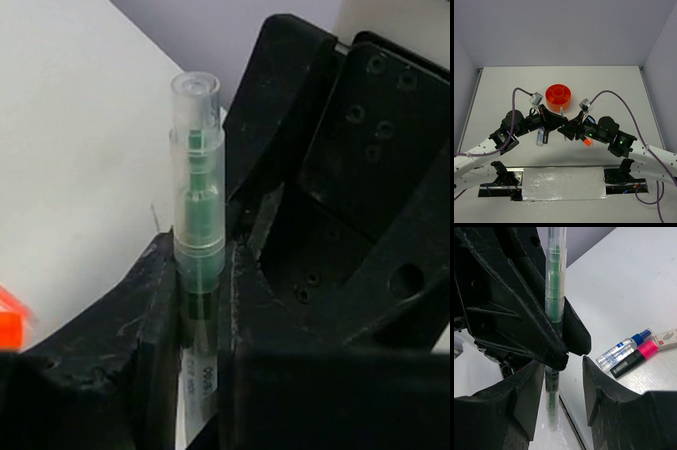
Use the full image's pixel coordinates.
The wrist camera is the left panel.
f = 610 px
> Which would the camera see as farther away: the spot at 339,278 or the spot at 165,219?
the spot at 165,219
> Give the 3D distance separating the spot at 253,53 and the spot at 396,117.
approx. 4.5 centimetres
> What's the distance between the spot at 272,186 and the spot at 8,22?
approx. 48.2 centimetres
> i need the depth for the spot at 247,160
approx. 17.3 centimetres
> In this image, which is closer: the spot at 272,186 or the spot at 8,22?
the spot at 272,186
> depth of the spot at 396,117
approx. 16.8 centimetres
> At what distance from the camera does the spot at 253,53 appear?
approx. 17.6 centimetres
